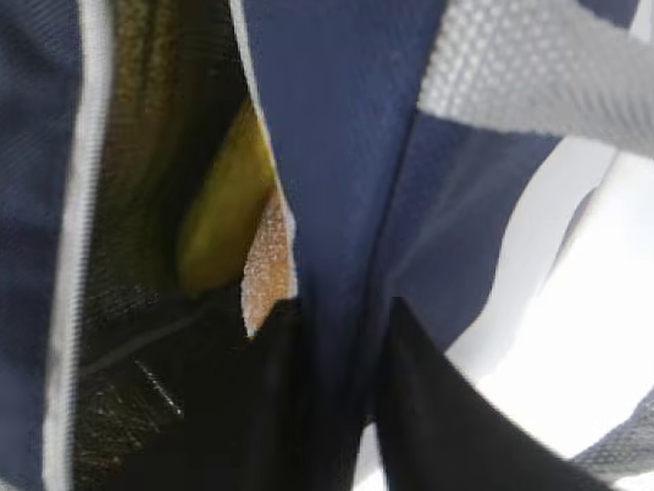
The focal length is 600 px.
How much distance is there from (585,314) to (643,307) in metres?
0.03

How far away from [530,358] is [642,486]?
0.07 meters

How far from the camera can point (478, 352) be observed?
0.29 meters

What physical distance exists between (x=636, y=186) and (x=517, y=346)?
92 mm

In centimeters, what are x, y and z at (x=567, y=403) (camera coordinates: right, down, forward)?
(11.3, 7.4, 28.5)

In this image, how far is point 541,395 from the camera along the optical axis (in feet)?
0.95

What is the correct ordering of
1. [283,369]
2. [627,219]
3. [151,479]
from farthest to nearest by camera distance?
1. [627,219]
2. [283,369]
3. [151,479]

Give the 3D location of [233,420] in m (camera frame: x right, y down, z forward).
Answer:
(-0.012, 0.022, 0.079)

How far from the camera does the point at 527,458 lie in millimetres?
69

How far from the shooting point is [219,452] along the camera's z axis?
71 millimetres

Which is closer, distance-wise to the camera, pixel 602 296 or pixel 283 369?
pixel 283 369

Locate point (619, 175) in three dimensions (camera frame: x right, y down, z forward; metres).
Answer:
(0.131, -0.031, 0.265)

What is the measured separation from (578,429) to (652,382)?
1.55 inches

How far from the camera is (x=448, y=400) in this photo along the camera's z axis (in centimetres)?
8.2

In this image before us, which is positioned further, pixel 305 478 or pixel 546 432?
pixel 546 432

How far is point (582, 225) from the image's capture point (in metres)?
0.27

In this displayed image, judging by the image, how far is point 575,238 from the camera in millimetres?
276

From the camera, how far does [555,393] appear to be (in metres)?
0.29

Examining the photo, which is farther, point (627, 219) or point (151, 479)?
point (627, 219)

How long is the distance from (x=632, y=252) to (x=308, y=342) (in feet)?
0.70

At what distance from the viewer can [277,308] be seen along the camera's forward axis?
0.11 m

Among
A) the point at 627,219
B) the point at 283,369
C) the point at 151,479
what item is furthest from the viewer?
the point at 627,219
